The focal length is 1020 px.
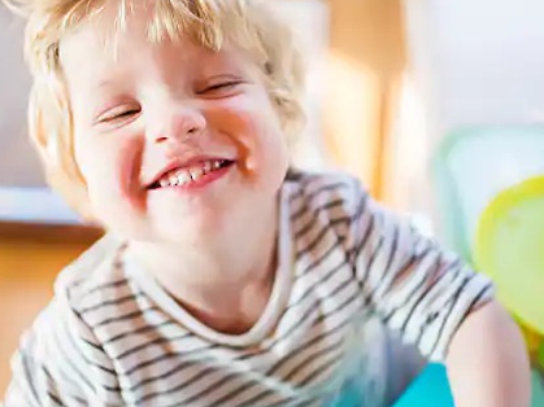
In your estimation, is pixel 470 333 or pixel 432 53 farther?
pixel 432 53

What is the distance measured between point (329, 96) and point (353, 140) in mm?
75

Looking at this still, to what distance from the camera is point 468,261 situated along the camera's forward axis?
0.83m

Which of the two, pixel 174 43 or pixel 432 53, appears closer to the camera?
pixel 174 43

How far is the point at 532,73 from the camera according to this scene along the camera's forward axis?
1019 mm

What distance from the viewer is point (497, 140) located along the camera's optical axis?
934 mm

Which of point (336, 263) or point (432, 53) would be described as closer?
point (336, 263)

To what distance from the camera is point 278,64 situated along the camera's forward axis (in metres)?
0.72

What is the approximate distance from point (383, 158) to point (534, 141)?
0.38 m

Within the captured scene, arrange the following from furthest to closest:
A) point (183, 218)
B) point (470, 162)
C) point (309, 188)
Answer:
point (470, 162) > point (309, 188) > point (183, 218)

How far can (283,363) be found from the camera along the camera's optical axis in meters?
0.73

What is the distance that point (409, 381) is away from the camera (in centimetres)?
81

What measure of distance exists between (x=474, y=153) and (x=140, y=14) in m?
0.39

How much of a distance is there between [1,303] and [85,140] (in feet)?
2.61

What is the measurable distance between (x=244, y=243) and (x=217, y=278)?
33mm

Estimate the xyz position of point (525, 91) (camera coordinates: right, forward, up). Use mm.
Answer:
(248, 999, 110)

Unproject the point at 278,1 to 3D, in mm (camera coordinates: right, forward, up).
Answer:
(7, 1161, 230)

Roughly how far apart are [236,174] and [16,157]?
0.85 metres

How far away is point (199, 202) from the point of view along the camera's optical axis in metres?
0.63

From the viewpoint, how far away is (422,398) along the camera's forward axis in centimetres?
75

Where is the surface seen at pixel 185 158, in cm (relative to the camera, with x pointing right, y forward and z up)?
(-5, 62, 3)

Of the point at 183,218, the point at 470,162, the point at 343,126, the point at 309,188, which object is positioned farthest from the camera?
the point at 343,126

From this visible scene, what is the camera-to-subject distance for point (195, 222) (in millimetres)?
630
